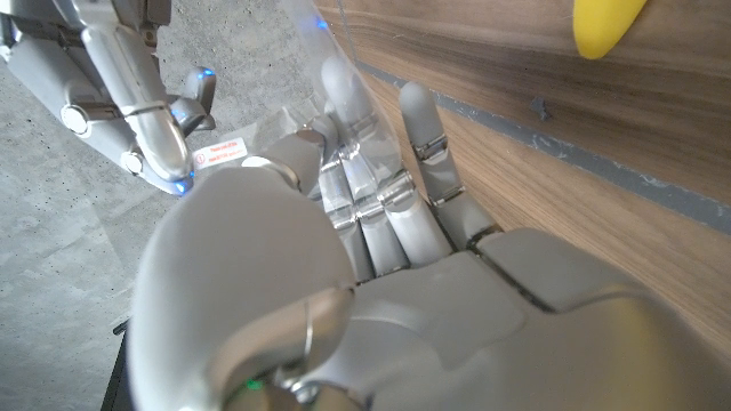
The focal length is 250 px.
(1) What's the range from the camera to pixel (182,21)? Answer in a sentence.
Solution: That's 0.564m.
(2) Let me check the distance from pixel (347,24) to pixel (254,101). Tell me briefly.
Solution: ~0.348m
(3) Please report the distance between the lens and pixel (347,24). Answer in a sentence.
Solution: It's roughly 0.487m from the lens.
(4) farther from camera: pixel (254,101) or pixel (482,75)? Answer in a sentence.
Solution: The more distant is pixel (254,101).
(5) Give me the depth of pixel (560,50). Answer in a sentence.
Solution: I'd say 0.185m.
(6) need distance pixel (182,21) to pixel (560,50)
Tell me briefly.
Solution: Straight line: 0.717m.
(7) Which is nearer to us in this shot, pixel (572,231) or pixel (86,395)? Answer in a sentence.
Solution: Pixel (572,231) is in front.
